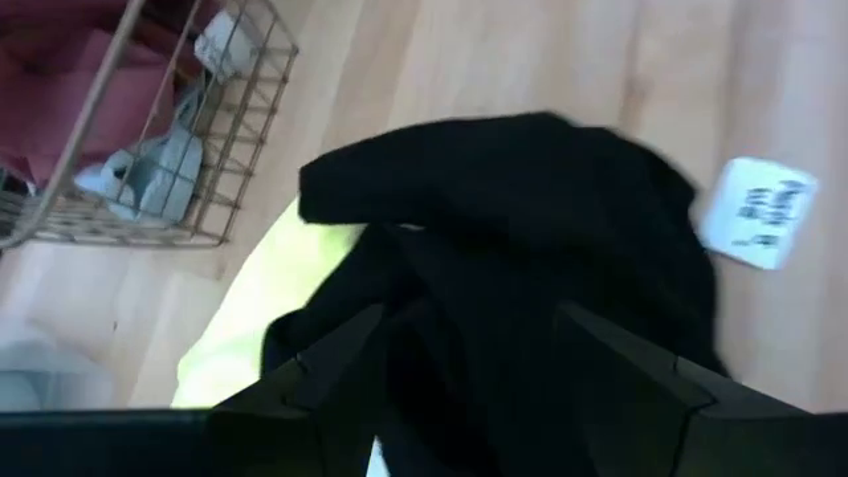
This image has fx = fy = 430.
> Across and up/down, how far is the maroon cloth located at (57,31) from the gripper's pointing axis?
Move 23.8 cm to the left and 8.9 cm up.
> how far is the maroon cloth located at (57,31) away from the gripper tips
Approximately 31.9 cm.
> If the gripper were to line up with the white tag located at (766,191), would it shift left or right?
My answer: right.
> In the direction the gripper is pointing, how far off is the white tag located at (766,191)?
Around 10.2 cm to go.
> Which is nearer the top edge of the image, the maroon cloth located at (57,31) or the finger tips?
The maroon cloth located at (57,31) is closer to the top edge than the finger tips.
